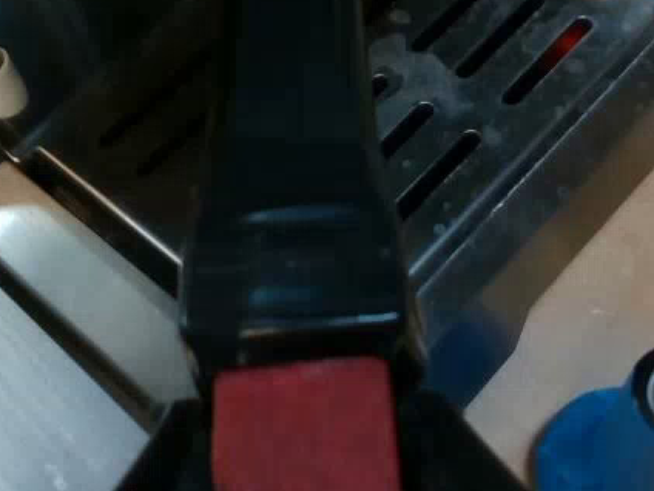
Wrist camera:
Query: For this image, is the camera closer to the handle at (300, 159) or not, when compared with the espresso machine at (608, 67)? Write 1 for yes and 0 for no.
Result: 1
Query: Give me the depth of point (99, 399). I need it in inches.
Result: Roughly 9.0 inches.
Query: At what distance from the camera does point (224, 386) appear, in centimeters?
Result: Roughly 10.1 centimeters.
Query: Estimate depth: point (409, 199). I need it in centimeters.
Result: It's roughly 24.5 centimeters from the lens.
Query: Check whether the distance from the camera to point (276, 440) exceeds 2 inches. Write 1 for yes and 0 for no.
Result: 1
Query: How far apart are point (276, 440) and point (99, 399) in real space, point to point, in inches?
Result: 5.6 inches or so.
